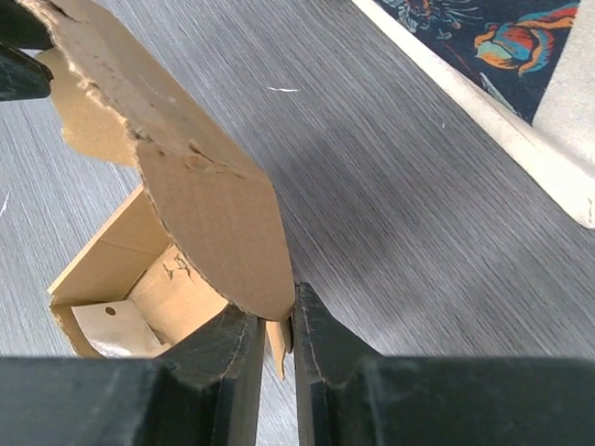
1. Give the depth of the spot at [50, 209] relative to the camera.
Approx. 37.4 cm.
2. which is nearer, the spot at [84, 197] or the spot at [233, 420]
The spot at [233, 420].
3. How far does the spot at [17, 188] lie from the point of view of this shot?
Approx. 39.6 cm.
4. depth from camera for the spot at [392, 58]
Approx. 27.9 cm.
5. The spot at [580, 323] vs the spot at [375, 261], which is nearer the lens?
The spot at [580, 323].
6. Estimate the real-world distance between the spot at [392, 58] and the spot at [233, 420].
Approx. 26.2 cm.
